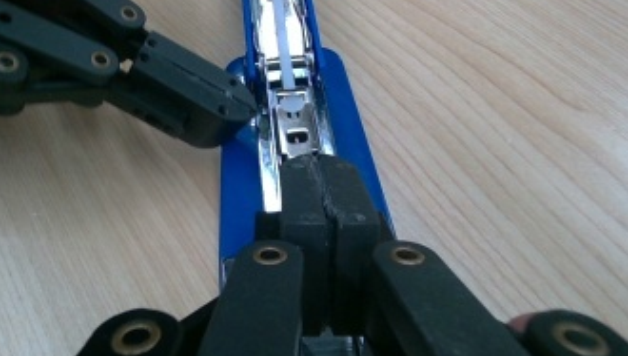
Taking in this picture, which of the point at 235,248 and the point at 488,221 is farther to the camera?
the point at 488,221

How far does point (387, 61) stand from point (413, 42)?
0.017 m

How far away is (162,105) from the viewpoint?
122 mm

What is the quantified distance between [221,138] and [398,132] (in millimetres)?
70

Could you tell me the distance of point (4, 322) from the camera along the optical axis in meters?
0.125

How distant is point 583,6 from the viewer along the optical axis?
196mm

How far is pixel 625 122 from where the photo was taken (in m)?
0.167

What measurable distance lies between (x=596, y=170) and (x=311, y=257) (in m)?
0.129

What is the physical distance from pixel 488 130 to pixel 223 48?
0.379 ft

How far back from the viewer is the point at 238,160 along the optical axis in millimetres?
143

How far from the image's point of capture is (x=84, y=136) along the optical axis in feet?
0.518

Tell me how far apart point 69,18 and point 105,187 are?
61 mm

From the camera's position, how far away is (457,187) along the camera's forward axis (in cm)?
15.3

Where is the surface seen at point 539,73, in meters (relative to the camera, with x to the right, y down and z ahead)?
(0.093, -0.043, 0.178)

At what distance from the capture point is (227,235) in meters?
0.125

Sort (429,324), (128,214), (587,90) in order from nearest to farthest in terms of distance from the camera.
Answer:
(429,324) → (128,214) → (587,90)

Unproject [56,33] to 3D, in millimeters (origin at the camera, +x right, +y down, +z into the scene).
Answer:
(-67, -37, 100)

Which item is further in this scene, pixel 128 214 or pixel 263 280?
pixel 128 214

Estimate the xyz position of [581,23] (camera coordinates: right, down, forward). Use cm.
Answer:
(11.8, -6.8, 19.1)

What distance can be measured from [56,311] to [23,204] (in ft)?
0.144

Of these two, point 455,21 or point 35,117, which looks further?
point 455,21

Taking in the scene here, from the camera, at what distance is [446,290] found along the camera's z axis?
6.5 centimetres

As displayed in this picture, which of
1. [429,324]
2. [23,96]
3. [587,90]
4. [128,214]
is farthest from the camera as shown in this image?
[587,90]
